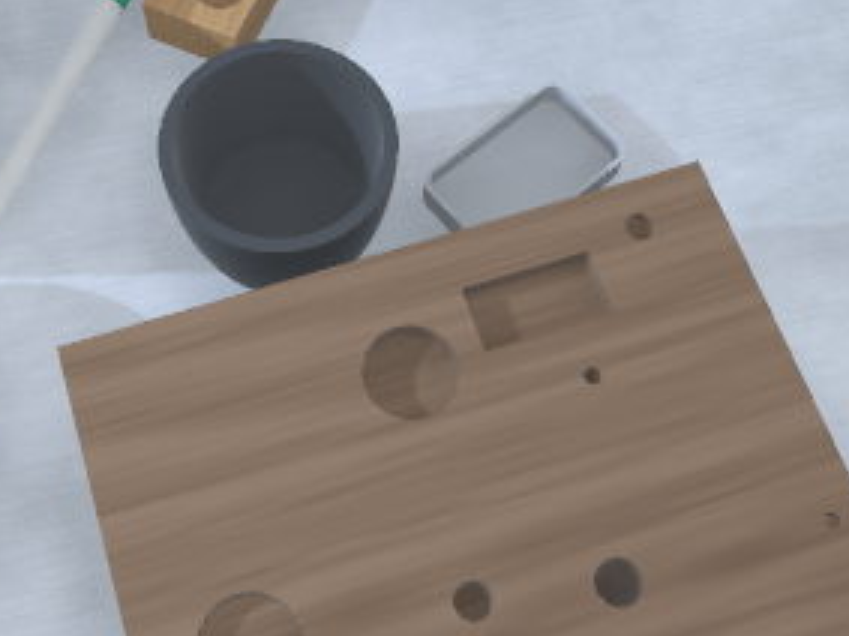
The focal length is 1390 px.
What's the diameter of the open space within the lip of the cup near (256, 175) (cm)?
7 cm
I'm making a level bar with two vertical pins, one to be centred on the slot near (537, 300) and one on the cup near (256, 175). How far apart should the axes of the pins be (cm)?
10 cm
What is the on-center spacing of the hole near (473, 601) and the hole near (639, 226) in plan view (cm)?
13 cm
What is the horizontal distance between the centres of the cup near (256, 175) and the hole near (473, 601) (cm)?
16 cm
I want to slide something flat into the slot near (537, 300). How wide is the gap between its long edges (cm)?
2 cm
